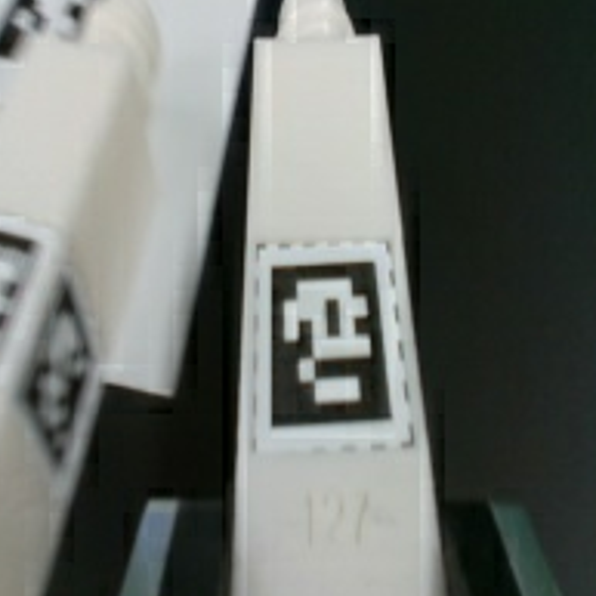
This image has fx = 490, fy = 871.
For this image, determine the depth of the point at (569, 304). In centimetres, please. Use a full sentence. Along the camera's viewing axis, the point at (569, 304) is 16.5 centimetres out.
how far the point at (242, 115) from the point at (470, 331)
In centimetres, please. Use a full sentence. The direct distance between the point at (242, 115) and the point at (470, 331) works out to 10.0 centimetres.
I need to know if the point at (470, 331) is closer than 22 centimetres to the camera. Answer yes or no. yes
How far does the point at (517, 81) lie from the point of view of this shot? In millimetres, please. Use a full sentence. Seen from the camera, the point at (517, 81) lies at a depth of 206 millimetres.
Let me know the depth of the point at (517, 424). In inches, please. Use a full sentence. The camera sees the point at (517, 424) at a depth of 5.9 inches.
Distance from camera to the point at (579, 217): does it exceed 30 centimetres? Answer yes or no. no
